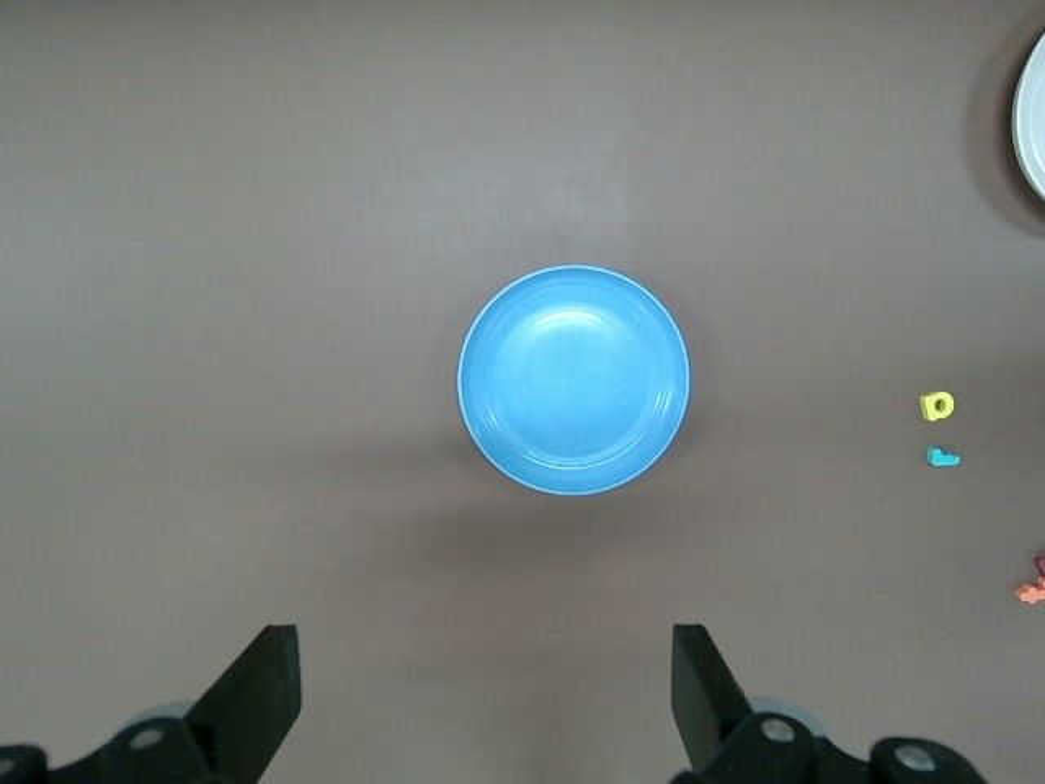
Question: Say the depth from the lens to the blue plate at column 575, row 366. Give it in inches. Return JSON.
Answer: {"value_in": 21.9}

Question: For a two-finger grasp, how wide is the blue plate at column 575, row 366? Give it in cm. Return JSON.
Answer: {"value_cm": 19.6}

